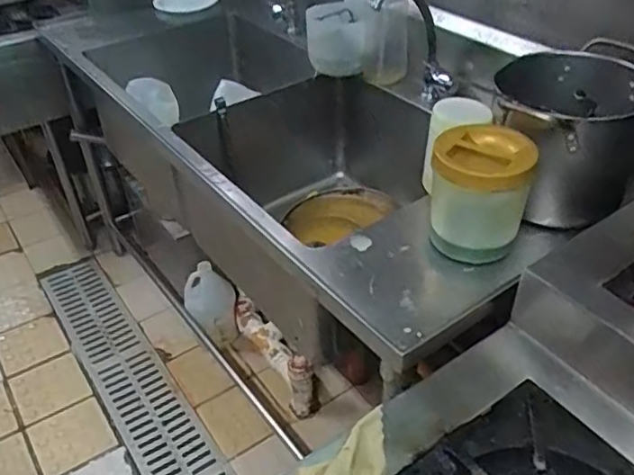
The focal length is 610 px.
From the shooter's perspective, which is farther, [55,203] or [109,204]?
[55,203]

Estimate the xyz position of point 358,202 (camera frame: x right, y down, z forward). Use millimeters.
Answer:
(95, -78, 1373)

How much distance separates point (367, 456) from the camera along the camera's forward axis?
26.13 inches

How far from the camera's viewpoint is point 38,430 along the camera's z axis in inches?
64.84

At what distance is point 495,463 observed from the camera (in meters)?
0.695

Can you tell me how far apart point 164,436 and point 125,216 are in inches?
35.21

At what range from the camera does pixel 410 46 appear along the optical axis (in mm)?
1272

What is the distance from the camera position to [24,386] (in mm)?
1755

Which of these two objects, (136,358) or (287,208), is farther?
(136,358)

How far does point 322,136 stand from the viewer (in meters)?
1.545

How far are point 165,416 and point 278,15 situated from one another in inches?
44.20

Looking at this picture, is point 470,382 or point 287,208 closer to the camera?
point 470,382

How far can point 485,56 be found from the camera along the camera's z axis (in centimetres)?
119.3

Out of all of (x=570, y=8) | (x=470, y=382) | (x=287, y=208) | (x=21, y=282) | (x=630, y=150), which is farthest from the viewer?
(x=21, y=282)

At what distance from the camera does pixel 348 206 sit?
136.5cm

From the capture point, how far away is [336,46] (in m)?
1.358

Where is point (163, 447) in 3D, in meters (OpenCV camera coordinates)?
(-0.409, 0.560, 1.618)

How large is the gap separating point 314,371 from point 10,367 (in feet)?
3.068

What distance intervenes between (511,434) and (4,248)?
2037 millimetres

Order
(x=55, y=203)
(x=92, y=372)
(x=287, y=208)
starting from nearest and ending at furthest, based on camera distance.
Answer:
(x=287, y=208) → (x=92, y=372) → (x=55, y=203)

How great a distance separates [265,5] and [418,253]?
1.109 meters

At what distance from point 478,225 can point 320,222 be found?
565 mm

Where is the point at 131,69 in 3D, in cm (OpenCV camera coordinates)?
(-75.3, -68.3, 246.9)
